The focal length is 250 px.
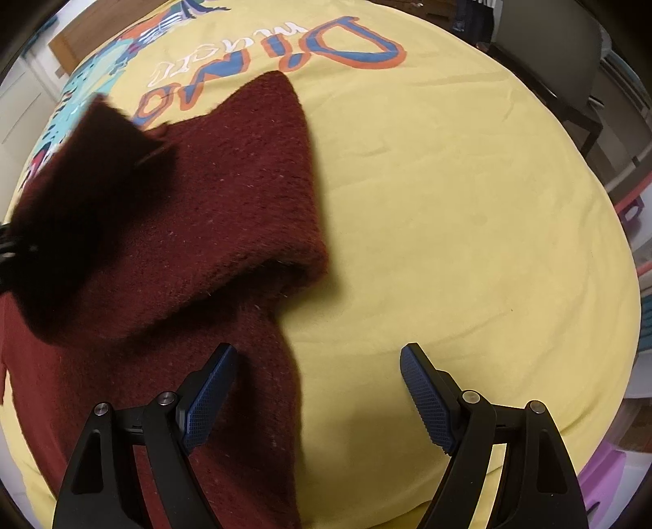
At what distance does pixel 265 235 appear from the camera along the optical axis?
0.106m

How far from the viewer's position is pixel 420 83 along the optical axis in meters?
0.175

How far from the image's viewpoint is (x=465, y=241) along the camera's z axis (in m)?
0.134

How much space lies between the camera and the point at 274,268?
12.2cm

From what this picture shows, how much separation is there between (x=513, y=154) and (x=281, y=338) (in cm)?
23.4

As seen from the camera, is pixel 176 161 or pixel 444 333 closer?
pixel 444 333

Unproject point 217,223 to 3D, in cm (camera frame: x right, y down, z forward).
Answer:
(-5.4, -2.9, 12.1)

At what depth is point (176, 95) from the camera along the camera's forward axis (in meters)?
0.202

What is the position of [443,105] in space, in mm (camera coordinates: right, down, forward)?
(109, -155, 165)

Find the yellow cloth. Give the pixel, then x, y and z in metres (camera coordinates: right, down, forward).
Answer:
(448, 204), at (0.081, -0.048, 0.141)

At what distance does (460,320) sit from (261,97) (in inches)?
7.84

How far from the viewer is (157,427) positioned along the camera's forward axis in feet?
0.175

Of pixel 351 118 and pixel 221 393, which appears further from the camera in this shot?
pixel 351 118

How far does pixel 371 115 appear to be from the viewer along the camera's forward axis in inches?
6.43

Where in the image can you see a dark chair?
(571,81)

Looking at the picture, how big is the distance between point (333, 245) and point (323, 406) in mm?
87

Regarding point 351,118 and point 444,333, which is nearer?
point 444,333

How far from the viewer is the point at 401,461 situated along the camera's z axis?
4.15 inches

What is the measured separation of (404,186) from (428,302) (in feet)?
0.244

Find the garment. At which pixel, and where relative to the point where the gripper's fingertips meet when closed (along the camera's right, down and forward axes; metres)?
(224, 204), offset (-0.053, -0.077, -0.005)
